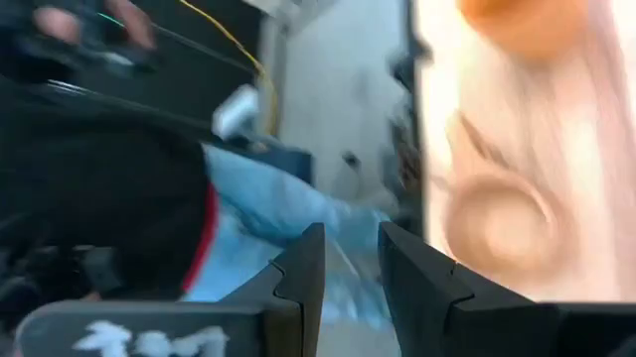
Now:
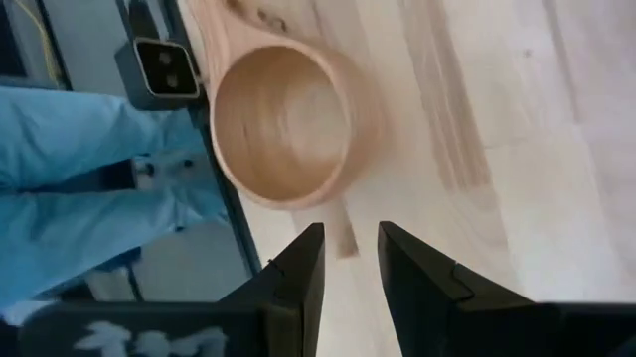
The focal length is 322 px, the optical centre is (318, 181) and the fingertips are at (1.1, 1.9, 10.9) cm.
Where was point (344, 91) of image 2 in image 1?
[551, 220]
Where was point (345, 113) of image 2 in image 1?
[549, 233]
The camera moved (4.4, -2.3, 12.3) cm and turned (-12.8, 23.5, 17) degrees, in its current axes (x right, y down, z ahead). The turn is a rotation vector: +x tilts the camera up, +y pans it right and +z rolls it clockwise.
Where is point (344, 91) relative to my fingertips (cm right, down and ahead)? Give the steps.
Same point in image 1: (551, 220)
Lens distortion: small, but the point shifts too little to triangulate reliably
Depth by eye ≈ 14.8 cm
Right of the camera = (x − centre x) × depth / focal length = (344 − 318) × 14.8 / 322 = 1.2 cm
Down from the camera = (y − centre y) × depth / focal length = (91 − 181) × 14.8 / 322 = -4.1 cm
Offset = (right, down, depth) − fingertips = (1.2, -4.1, 14.8) − (1.1, 1.9, 10.9) = (0.1, -6.0, 3.9) cm
Is that point where the fingertips would close? no
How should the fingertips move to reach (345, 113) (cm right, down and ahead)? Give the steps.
Same point in image 1: (549, 233)
Lens distortion: small, but the point shifts too little to triangulate reliably
Depth by eye ≈ 15.0 cm
Right of the camera = (x − centre x) × depth / focal length = (345 − 318) × 15.0 / 322 = 1.3 cm
Down from the camera = (y − centre y) × depth / focal length = (113 − 181) × 15.0 / 322 = -3.2 cm
Offset = (right, down, depth) − fingertips = (1.3, -3.2, 15.0) − (1.1, 1.9, 10.9) = (0.2, -5.1, 4.1) cm
Is that point where the fingertips would close? no
